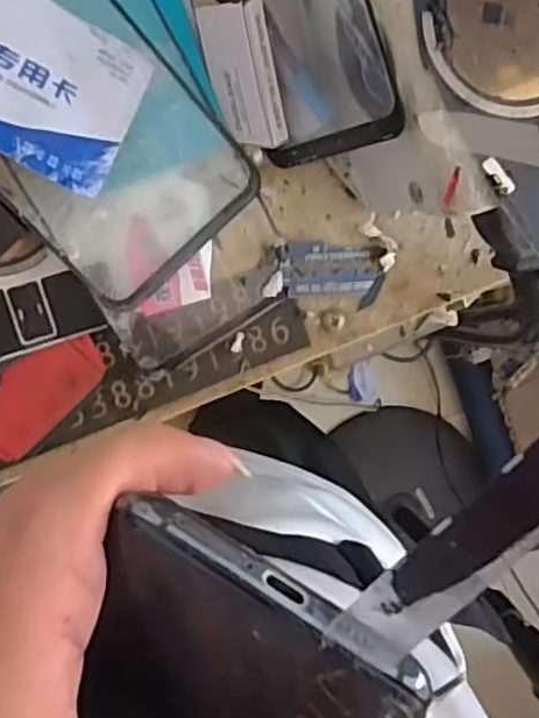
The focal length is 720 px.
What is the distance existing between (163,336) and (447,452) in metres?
1.204

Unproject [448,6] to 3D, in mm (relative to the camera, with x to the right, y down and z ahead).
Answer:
(48, -96, 184)

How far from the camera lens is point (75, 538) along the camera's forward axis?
138mm

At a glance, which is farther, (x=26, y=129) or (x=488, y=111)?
(x=26, y=129)

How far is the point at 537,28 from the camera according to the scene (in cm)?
18.9

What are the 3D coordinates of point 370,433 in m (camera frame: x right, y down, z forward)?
(0.191, 0.129, 1.399)

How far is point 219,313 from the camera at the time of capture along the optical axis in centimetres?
27.0

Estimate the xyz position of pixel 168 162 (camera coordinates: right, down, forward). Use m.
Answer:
(-0.035, -0.070, 0.242)

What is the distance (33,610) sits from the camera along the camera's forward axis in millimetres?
134

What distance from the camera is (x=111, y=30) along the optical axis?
223 millimetres

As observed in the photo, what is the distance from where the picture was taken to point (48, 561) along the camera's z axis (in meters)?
0.136

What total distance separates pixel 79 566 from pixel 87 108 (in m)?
0.146

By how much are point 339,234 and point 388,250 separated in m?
0.020

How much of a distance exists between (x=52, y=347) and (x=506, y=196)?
16.0cm

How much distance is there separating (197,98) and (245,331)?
0.286ft

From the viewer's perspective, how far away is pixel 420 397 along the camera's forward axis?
54.65 inches

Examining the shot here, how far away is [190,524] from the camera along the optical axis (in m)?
0.144

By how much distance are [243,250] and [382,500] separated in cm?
117.8

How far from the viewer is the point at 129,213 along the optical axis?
0.245 metres
